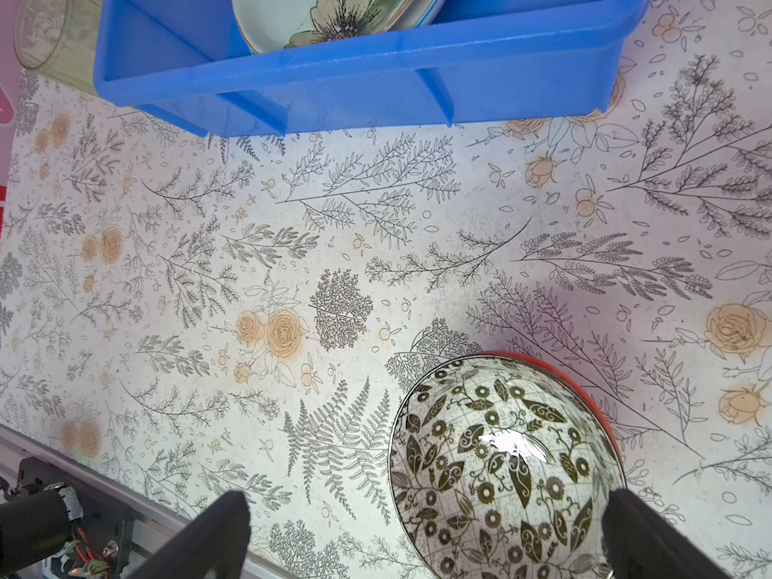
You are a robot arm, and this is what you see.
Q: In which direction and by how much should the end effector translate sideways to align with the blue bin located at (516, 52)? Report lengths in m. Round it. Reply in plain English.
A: I need to move sideways to line up with the blue bin located at (516, 52), and the move is 0.04 m right.
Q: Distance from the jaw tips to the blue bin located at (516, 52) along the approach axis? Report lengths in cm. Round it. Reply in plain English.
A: The approach-axis offset between the TCP and the blue bin located at (516, 52) is 14 cm.
